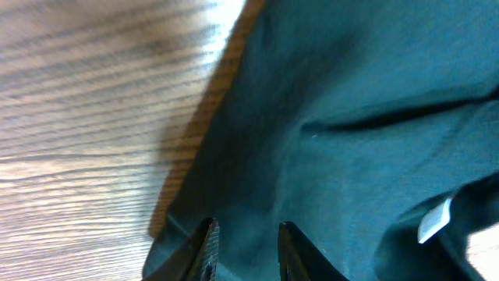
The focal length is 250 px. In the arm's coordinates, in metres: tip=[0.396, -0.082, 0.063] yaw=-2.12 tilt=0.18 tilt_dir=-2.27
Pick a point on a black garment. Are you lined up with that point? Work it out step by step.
Black garment: at (352, 133)
Going straight down, the gripper lands at: (230, 148)
Offset right in the picture ~ 0.074 m
Offset up in the picture ~ 0.007 m
Picture right, in the arm's axes = (cos(yaw), sin(yaw)) = (cos(-2.12), sin(-2.12)) = (-0.522, -0.853)
Picture up, in the arm's axes = (-sin(yaw), cos(yaw)) = (0.853, -0.522)
Move = offset right * picture right + offset up * picture up = 0.074 * (-0.522, -0.853) + 0.007 * (0.853, -0.522) = (-0.033, -0.067) m
Target = tip + move = (0.396, -0.082) + (-0.033, -0.067) = (0.363, -0.149) m
Length of the move = sqrt((-0.033)**2 + (-0.067)**2) = 0.075 m
Lined up (within 0.02 m)? 0.075 >= 0.02, so no
